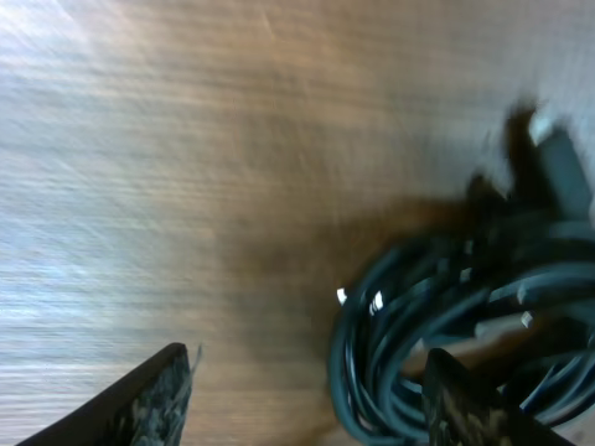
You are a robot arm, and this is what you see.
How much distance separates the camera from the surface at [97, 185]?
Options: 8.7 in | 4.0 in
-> 4.0 in
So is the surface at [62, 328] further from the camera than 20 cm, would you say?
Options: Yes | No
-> No
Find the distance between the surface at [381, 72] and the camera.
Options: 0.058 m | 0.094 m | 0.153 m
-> 0.094 m
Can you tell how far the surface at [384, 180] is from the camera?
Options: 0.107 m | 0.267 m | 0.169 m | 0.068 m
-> 0.107 m
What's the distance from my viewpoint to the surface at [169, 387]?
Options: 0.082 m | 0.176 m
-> 0.082 m
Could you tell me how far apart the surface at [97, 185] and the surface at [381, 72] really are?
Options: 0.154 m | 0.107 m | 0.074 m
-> 0.074 m
